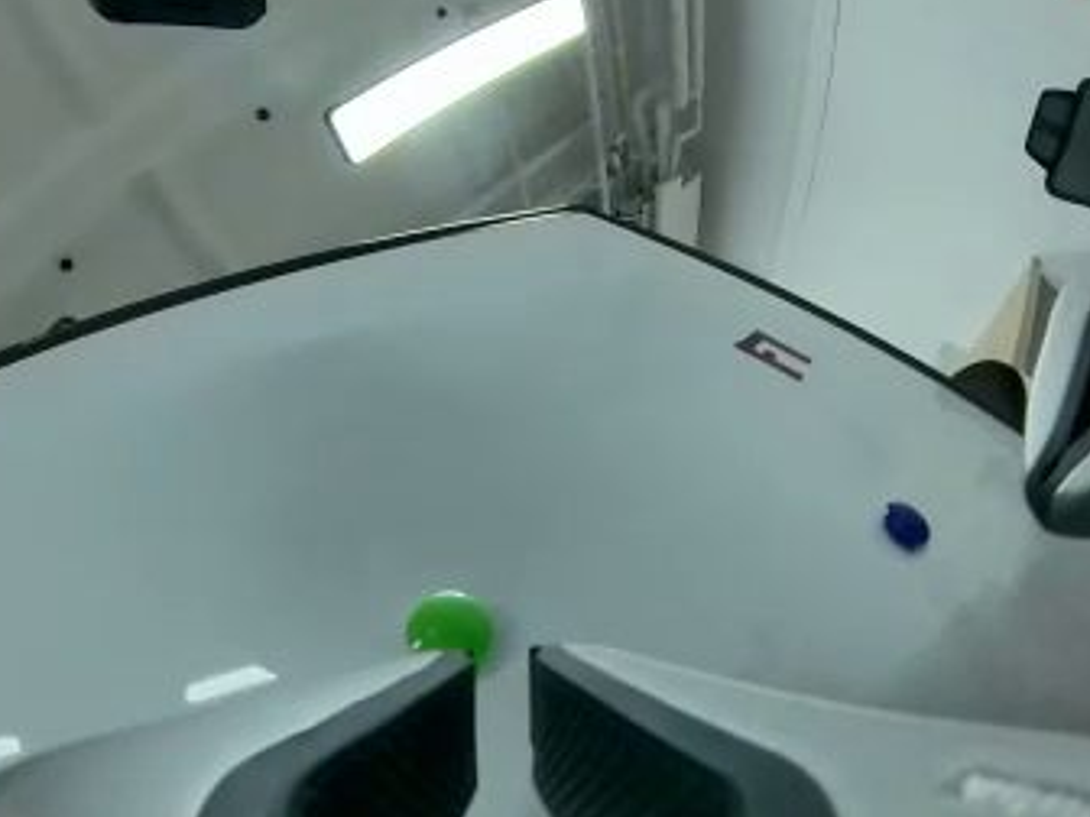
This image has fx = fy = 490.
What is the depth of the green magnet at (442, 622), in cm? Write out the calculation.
Physical size ≈ 3.1 cm
Edge pixels: (411, 613), (492, 637)
Apparent size = √((492 − 411)² + (637 − 613)²) = 84 px
Distance from the camera = focal length × physical size ÷ apparent size = 490 × 3.1 ÷ 84 = 18.1 cm
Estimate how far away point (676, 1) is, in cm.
217.0
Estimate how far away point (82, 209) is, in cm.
164.4
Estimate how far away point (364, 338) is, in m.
0.32
